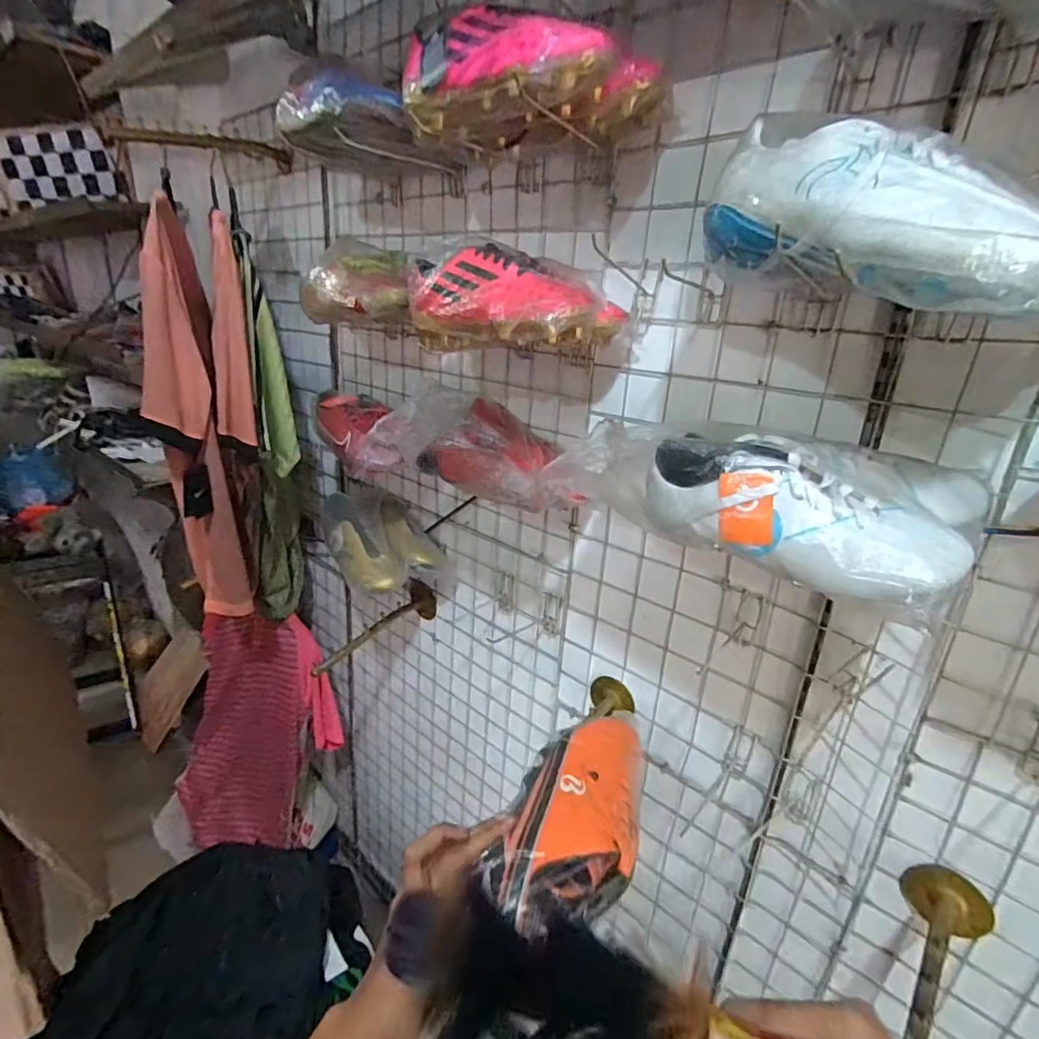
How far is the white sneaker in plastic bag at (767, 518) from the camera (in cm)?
48.1
